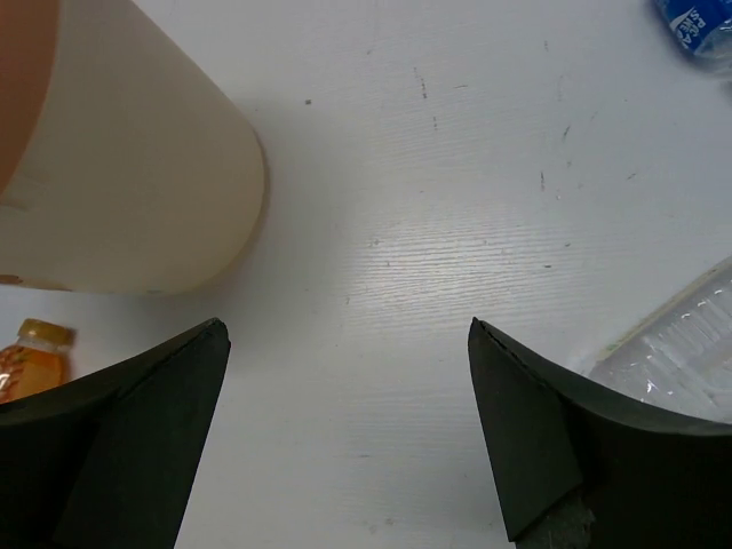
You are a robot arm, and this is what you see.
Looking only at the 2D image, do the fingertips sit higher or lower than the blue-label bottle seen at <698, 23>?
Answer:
The fingertips are lower in the 2D image.
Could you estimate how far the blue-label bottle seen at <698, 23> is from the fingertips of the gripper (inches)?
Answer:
13.5 in, roughly.
